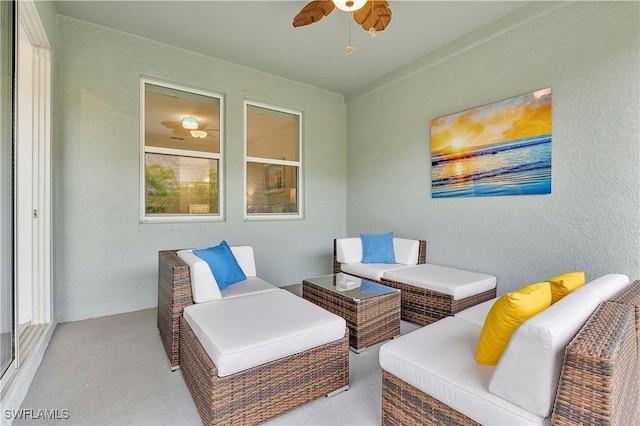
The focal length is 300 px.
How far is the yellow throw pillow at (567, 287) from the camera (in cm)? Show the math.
Edge pixels: (551, 291), (585, 274)
Physical span ~ 19.2 cm
Apparent span = sqrt((585 - 551)**2 + (291 - 274)**2) = 38 px
Distance = focal length * physical span / apparent span = 300 * 19.2 / 38 = 151.6 cm
